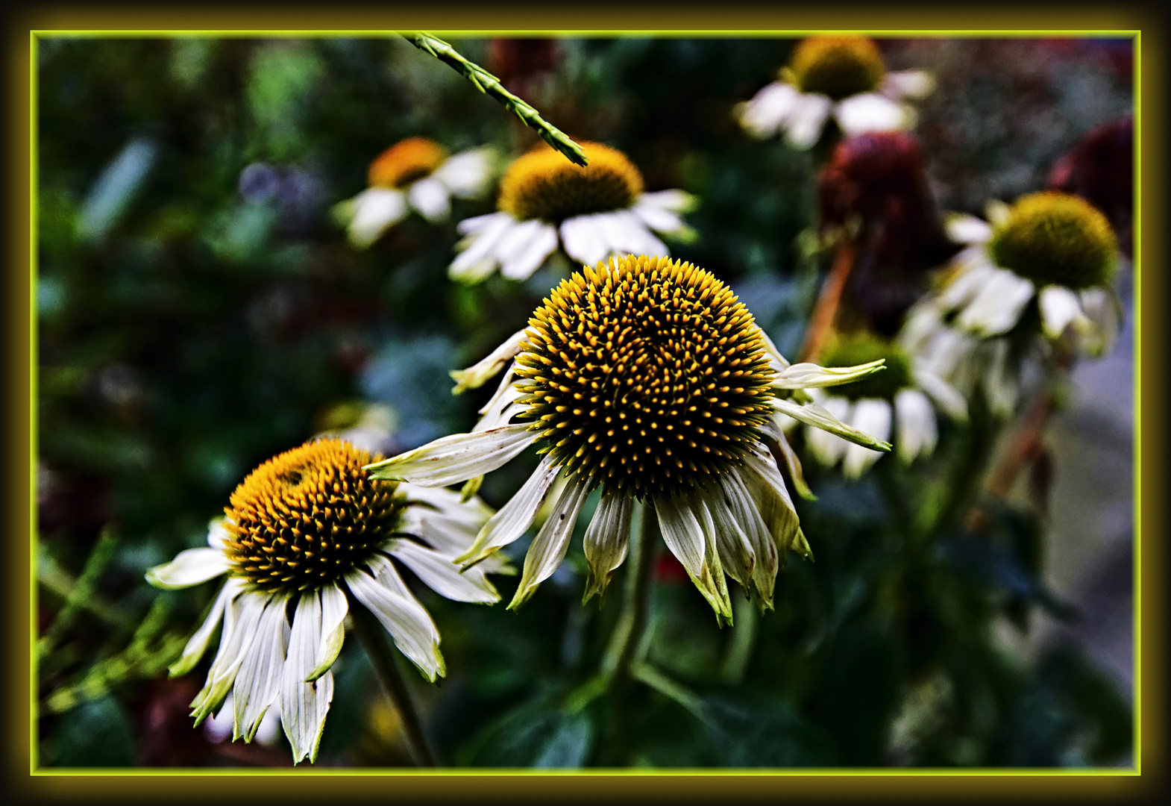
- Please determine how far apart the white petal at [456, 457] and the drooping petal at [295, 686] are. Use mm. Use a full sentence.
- Measured in 3D, the distance from the white petal at [456, 457] to the drooping petal at [295, 686] is 41 millimetres.
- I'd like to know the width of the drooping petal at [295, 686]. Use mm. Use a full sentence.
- The real width of the drooping petal at [295, 686] is roughly 7 millimetres.
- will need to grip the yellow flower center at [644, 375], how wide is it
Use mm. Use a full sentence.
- To fit around the yellow flower center at [644, 375], the fingers should spread 32 millimetres.
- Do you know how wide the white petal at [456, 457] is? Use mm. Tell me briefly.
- The white petal at [456, 457] has a width of 6 millimetres.
